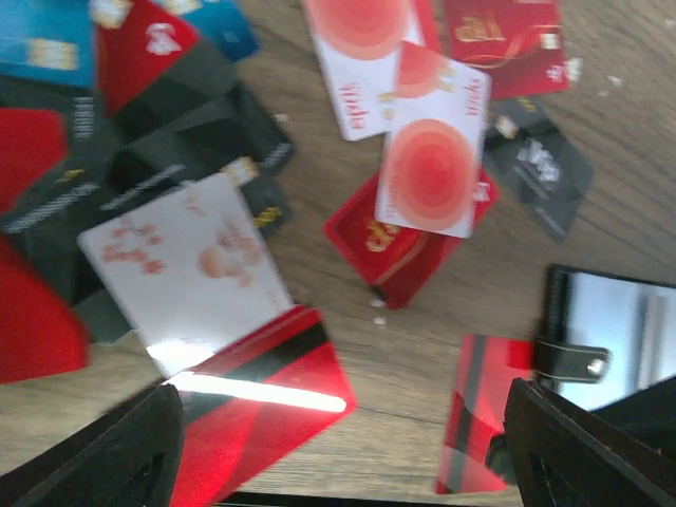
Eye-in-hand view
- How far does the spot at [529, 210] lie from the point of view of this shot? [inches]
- About 9.2 inches.
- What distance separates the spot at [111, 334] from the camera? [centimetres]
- About 14.5 centimetres.
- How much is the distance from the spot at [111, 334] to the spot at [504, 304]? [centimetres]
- About 19.0 centimetres.
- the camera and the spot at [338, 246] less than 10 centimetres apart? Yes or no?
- No.
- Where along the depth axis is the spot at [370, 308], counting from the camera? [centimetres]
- About 19.2 centimetres.
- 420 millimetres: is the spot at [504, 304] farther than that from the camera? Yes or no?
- No.
